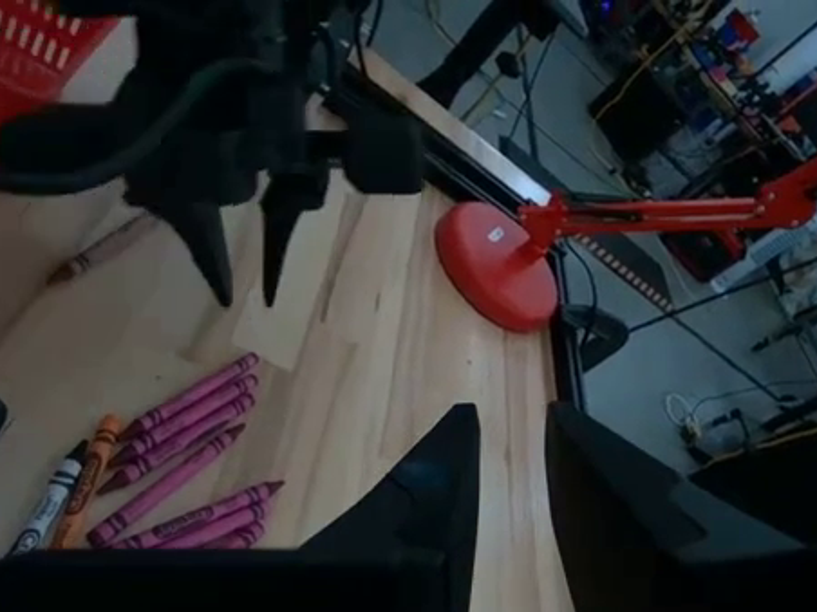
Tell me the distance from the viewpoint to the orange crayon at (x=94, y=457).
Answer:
258 millimeters.
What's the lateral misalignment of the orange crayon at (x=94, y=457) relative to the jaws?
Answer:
171 millimeters left.
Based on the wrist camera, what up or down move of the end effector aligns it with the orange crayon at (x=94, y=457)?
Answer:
89 millimeters down.
